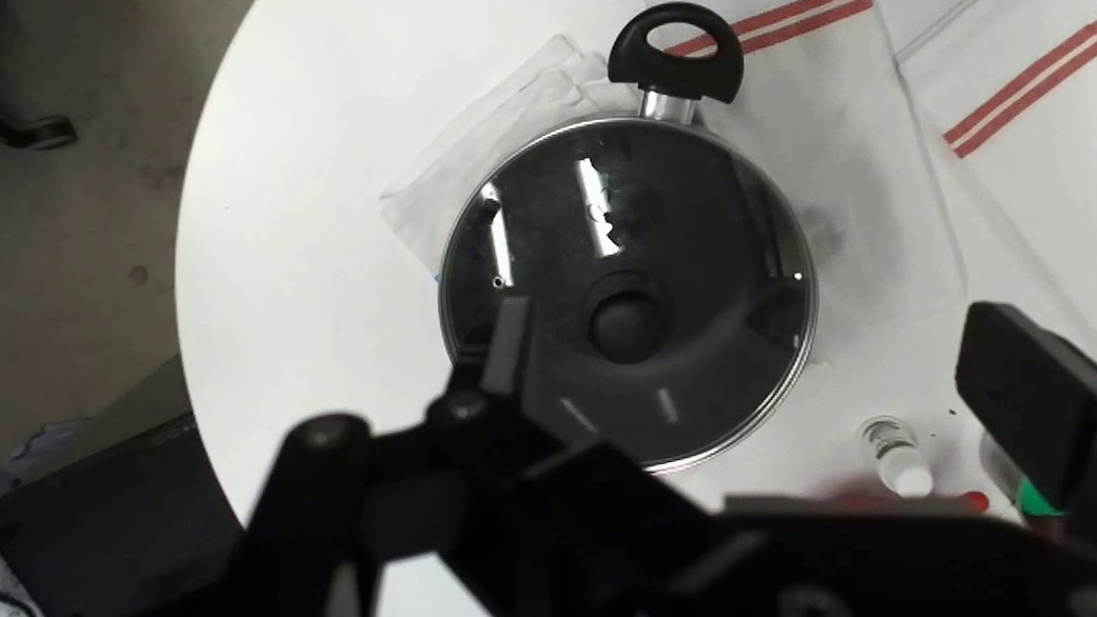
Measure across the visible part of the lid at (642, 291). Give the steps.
True size ≈ 24.0 cm
Edge pixels: (492, 176), (779, 396)
Apparent size = √((779 − 492)² + (396 − 176)²) = 362 px
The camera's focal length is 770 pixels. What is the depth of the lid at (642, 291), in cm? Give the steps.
Depth = focal length × true size / apparent size = 770 × 24.0 / 362 = 51.0 cm
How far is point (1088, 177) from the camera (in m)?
0.595
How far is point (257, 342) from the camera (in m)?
0.656
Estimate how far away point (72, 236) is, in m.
1.372
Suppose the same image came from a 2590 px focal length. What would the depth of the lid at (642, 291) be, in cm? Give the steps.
Depth = focal length × true size / apparent size = 2590 × 24.0 / 362 = 171.7 cm
